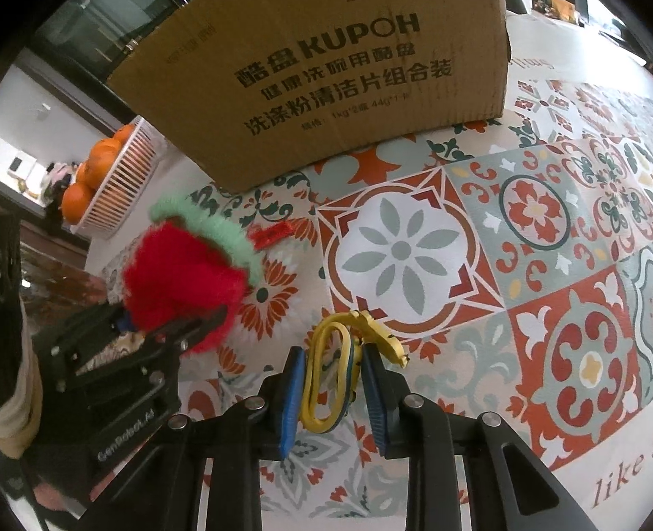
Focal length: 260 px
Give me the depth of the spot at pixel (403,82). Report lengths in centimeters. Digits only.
12.6
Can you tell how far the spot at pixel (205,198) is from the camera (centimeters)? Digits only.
24.1
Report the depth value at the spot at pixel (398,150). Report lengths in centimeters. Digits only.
17.1
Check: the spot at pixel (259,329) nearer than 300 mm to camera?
yes
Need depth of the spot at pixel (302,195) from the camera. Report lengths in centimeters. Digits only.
18.8
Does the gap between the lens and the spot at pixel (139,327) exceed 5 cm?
yes
